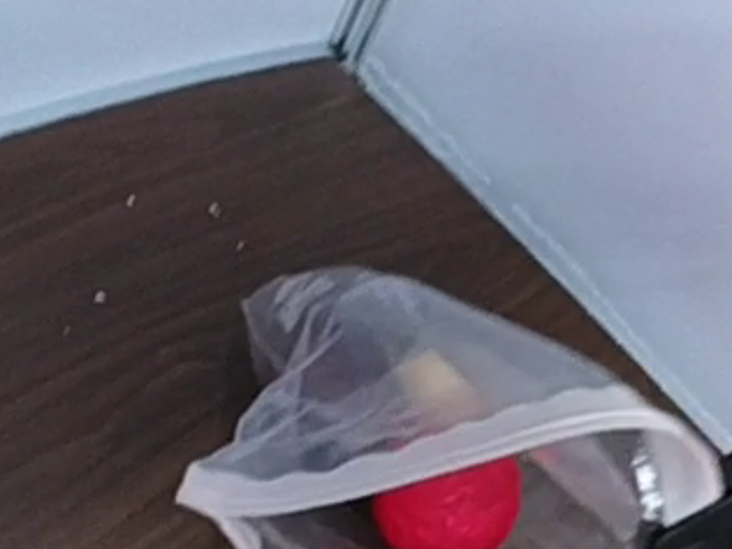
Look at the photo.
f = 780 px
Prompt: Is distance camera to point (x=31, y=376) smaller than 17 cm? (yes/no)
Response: no

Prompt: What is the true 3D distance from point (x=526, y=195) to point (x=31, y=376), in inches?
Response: 17.6 in

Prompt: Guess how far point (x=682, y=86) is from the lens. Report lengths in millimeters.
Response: 555 mm

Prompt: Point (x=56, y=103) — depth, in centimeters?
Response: 56.0 cm

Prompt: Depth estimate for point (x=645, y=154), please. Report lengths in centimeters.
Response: 59.5 cm

